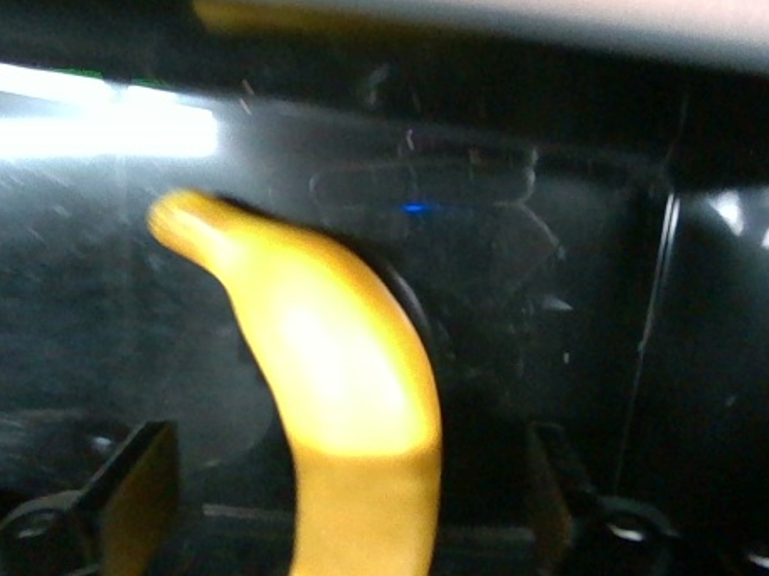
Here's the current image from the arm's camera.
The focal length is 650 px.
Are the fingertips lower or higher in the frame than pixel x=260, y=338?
lower
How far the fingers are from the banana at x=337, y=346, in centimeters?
3.4 cm
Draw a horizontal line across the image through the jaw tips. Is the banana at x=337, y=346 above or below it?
above
